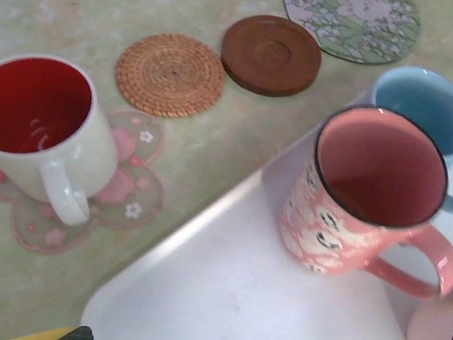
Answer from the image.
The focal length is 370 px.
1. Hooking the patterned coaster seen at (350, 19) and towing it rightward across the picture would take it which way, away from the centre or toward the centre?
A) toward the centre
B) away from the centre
B
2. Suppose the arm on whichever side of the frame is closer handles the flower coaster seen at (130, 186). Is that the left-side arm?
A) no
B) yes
B
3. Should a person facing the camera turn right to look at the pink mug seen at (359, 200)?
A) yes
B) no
B
